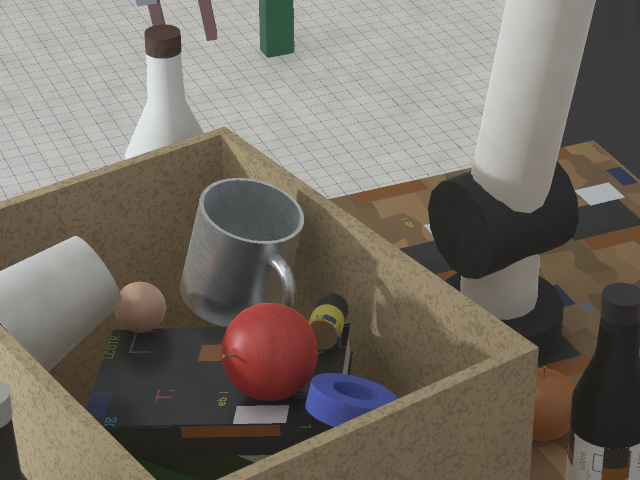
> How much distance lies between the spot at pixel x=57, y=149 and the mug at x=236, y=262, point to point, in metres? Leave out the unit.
2.1
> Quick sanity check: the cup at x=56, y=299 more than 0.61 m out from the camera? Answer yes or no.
yes
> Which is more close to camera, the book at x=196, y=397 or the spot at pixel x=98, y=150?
book at x=196, y=397
